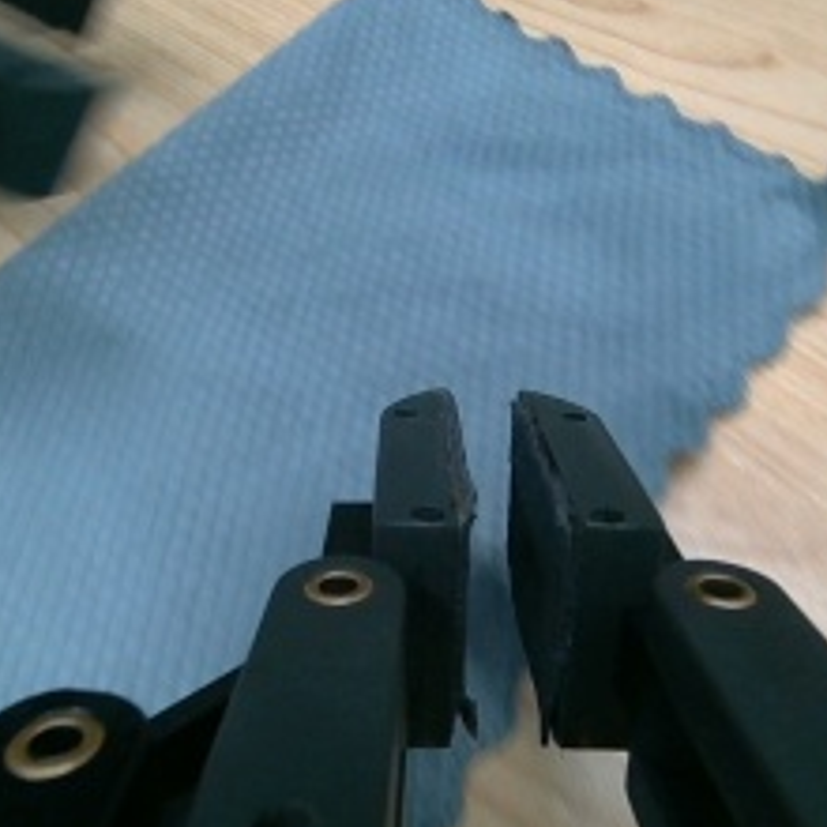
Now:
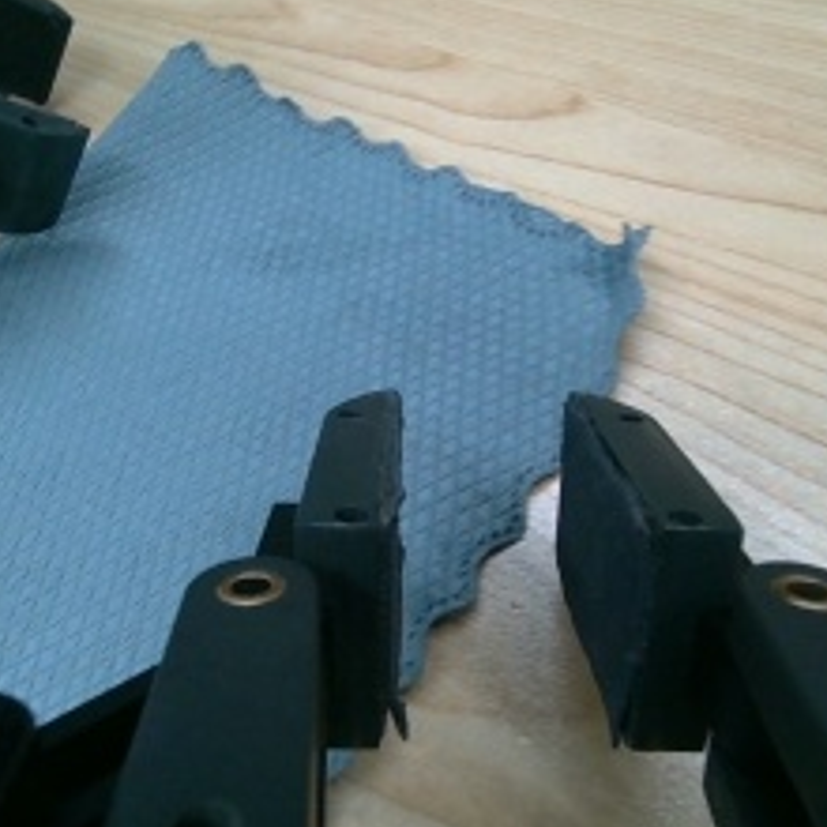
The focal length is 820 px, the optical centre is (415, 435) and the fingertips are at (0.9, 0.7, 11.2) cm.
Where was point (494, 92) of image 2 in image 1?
[690, 39]
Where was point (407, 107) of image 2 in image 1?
[609, 42]
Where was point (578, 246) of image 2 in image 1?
[784, 176]
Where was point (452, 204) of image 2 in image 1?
[664, 130]
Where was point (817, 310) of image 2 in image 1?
out of view
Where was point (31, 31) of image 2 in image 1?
out of view
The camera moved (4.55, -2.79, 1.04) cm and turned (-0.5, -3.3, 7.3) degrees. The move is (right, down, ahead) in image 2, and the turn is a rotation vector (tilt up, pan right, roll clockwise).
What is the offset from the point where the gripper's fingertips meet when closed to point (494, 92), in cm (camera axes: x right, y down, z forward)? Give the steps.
In image 1: (690, 39)
Lens distortion: small
With the camera's turn undone = (690, 39) rotated by (0.5, 3.3, -7.3) degrees = (690, -13)
Disparity in x = 690 − 494 = 196 px
Pixels from centre = 690 − 415 = 275 px
Depth = (focal length × move right − pixels from centre × move ahead) ÷ disparity = (820 × 4.55 − 275 × 1.04) ÷ 196 = (3731 − 286) ÷ 196 = 3445 ÷ 196 = 17.6 cm
Right of the camera = (x − centre x) × depth ÷ focal length = (494 − 415) × 17.6 ÷ 820 = 1.7 cm
Down from the camera = (y − centre y) × depth ÷ focal length = (92 − 435) × 17.6 ÷ 820 = -7.4 cm
From the fingertips = (right, down, depth) − fingertips = (1.7, -7.4, 17.6) − (0.9, 0.7, 11.2) = (0.8, -8.1, 6.4) cm
Is that point where the fingertips would close? no
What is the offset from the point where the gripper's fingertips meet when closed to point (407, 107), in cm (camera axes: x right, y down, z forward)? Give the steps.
In image 1: (609, 42)
Lens distortion: small
With the camera's turn undone = (609, 42) rotated by (0.5, 3.3, -7.3) degrees = (607, 3)
Disparity in x = 607 − 407 = 200 px
Pixels from centre = 607 − 415 = 192 px
Depth = (focal length × move right − pixels from centre × move ahead) ÷ disparity = (820 × 4.55 − 192 × 1.04) ÷ 200 = (3731 − 199.68) ÷ 200 = 3531.32 ÷ 200 = 17.7 cm
Right of the camera = (x − centre x) × depth ÷ focal length = (407 − 415) × 17.7 ÷ 820 = -0.2 cm
Down from the camera = (y − centre y) × depth ÷ focal length = (107 − 435) × 17.7 ÷ 820 = -7.1 cm
From the fingertips = (right, down, depth) − fingertips = (-0.2, -7.1, 17.7) − (0.9, 0.7, 11.2) = (-1.1, -7.8, 6.5) cm
Is that point where the fingertips would close? no
